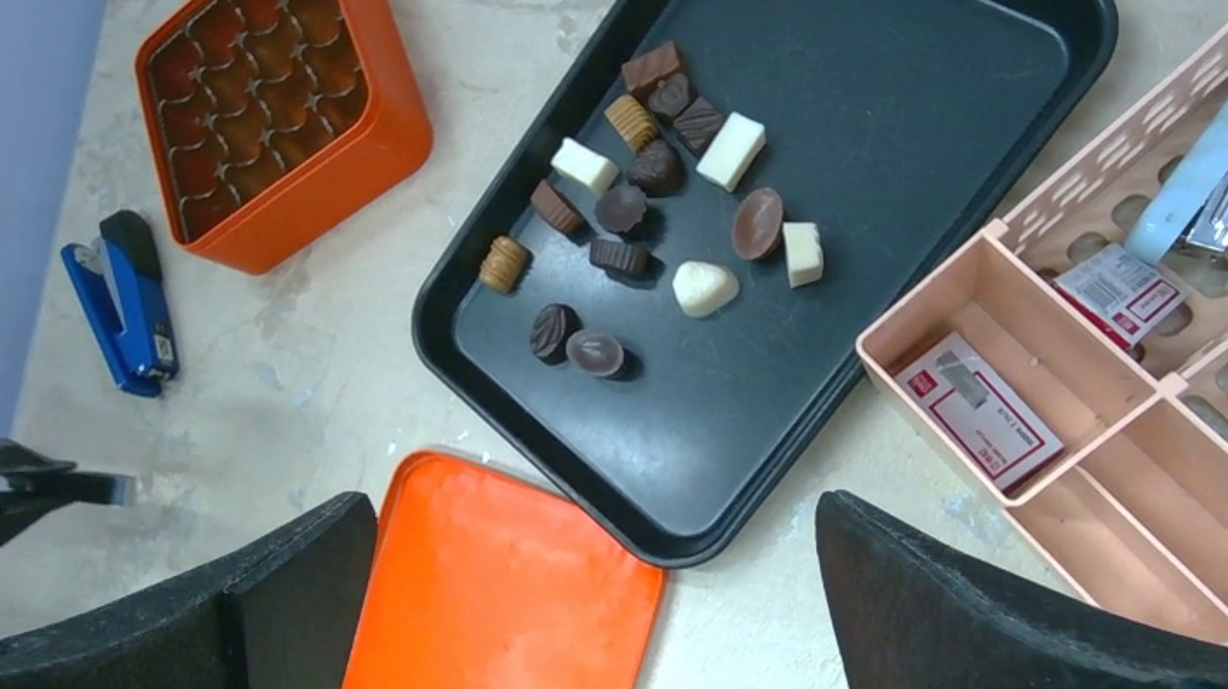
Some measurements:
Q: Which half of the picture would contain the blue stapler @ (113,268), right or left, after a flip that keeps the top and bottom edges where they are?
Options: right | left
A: right
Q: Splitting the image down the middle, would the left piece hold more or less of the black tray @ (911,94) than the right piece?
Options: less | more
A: less
